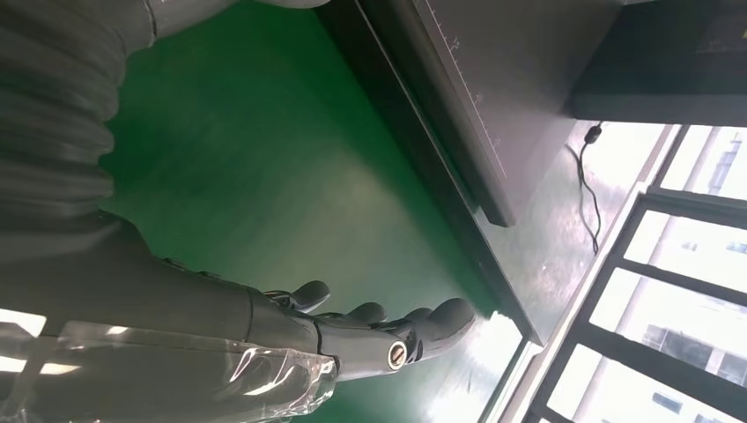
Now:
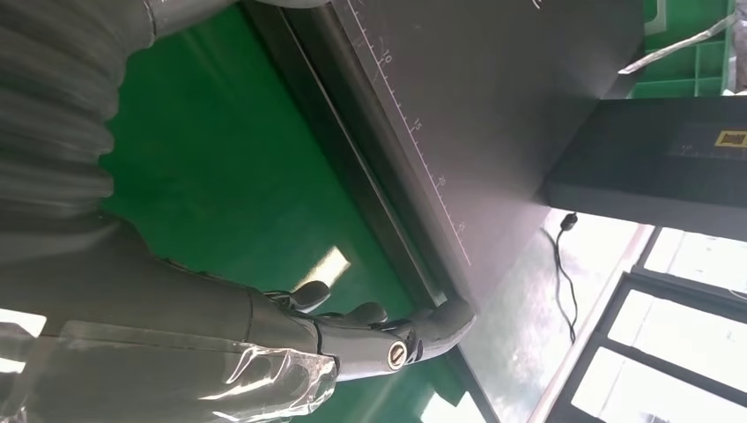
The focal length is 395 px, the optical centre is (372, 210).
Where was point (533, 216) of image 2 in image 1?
[560, 130]
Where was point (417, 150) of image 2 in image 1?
[457, 68]
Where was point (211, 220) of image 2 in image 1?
[270, 153]
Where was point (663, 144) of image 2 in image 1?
[689, 44]
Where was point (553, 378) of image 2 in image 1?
[579, 286]
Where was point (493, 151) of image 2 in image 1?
[524, 66]
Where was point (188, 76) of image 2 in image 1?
[237, 16]
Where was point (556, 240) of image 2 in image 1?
[579, 154]
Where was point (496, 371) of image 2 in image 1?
[527, 279]
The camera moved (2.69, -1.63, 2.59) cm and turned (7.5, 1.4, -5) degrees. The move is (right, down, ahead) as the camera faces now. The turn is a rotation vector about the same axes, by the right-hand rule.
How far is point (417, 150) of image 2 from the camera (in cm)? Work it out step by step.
Match in image 1: (457, 68)
Lens distortion: small
Without the rotation = (457, 68) rotated by (-7.5, -1.4, 5) degrees = (453, 132)
Parallax in x = 453 - 417 = 36 px
Pixels from centre = 453 - 372 = 81 px
Depth = (focal length × move right - pixels from centre × move ahead) / parallax = (395 × 2.69 - 81 × 2.59) / 36 = (1062.55 - 209.79) / 36 = 852.76 / 36 = 23.7 cm
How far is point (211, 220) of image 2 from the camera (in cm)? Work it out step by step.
Match in image 1: (270, 153)
Lens distortion: small
Without the rotation = (270, 153) rotated by (-7.5, -1.4, 5) degrees = (264, 196)
Parallax in x = 264 - 211 = 53 px
Pixels from centre = 264 - 372 = -108 px
Depth = (focal length × move right - pixels from centre × move ahead) / parallax = (395 × 2.69 - (-108) × 2.59) / 53 = (1062.55 - (-279.72)) / 53 = 1342.27 / 53 = 25.3 cm
